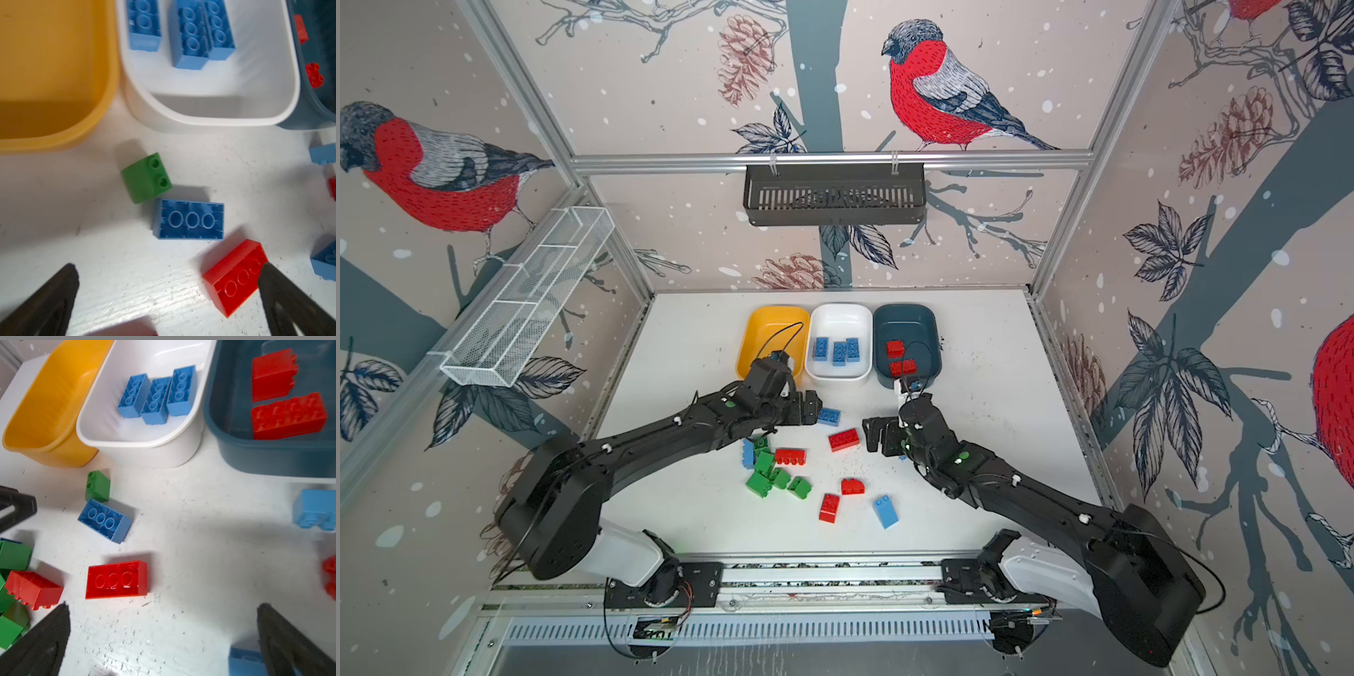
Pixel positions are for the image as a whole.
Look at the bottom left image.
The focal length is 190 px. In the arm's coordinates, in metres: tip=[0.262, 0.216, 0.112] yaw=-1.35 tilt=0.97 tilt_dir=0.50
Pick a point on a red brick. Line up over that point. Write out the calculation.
Red brick: pixel (116, 578)
Where the gripper would land: (201, 606)
Offset right in the image ≈ -0.085 m
Offset up in the image ≈ 0.025 m
Image right, in the arm's axes = (cos(yaw), sin(yaw)) = (cos(-1.35), sin(-1.35)) = (0.219, -0.976)
Image up, in the arm's axes = (-sin(yaw), cos(yaw)) = (0.976, 0.219)
Move = offset right · image right + offset up · image up = -0.085 · (0.219, -0.976) + 0.025 · (0.976, 0.219) = (0.006, 0.088) m
Target = tip + move = (0.262, 0.216) + (0.006, 0.088) = (0.268, 0.304) m
Distance to move = √(0.006² + 0.088²) = 0.088 m
Already lined up (within 0.02 m)? 0.088 ≥ 0.02, so no
